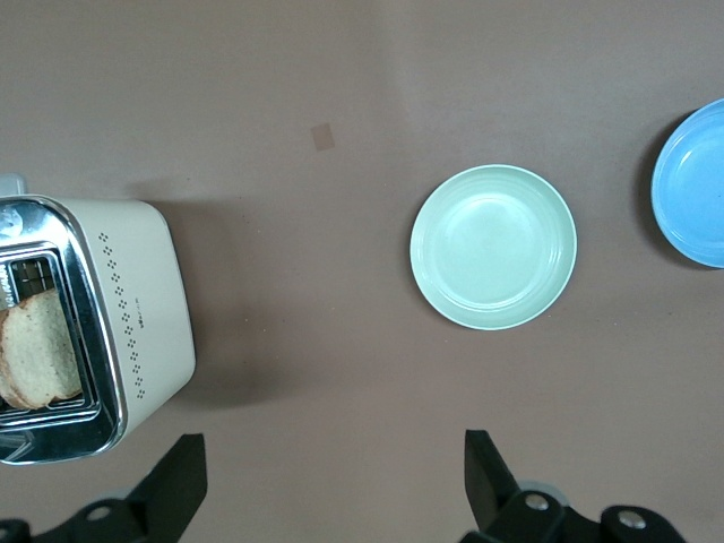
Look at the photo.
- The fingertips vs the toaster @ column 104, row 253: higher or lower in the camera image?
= lower
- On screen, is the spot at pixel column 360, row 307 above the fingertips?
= yes
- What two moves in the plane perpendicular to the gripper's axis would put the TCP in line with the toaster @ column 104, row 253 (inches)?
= left by 9.3 / up by 2.4
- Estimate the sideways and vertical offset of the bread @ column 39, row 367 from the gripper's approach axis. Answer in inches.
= left by 11.1 / down by 1.5
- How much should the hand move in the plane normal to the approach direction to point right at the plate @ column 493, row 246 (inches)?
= right by 6.6 / up by 2.6
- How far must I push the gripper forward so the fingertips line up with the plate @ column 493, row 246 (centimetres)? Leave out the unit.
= 38.5
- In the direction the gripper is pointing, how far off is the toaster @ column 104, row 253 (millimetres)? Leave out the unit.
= 252
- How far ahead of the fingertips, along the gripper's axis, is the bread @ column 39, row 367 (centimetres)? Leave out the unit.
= 22.1
